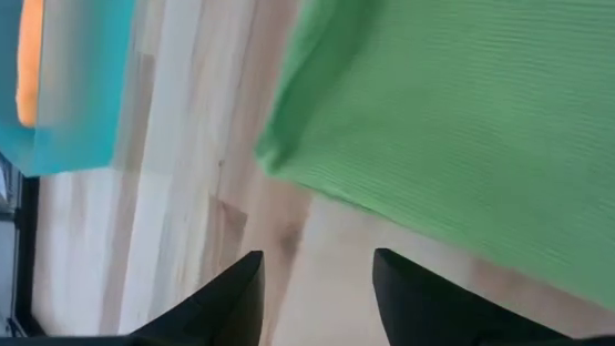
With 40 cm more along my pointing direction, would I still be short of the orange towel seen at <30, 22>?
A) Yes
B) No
B
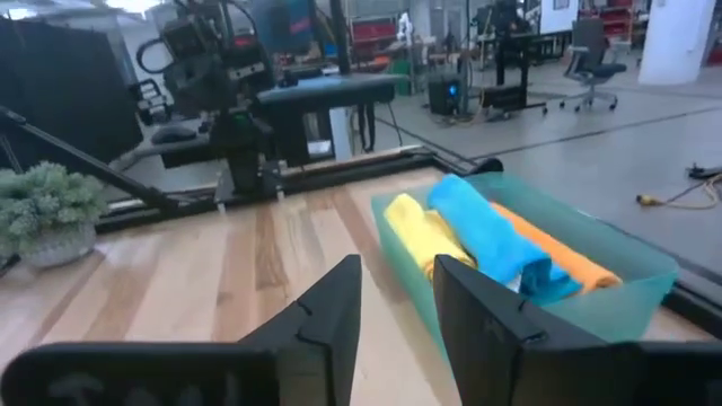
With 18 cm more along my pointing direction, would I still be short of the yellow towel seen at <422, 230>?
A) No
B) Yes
B
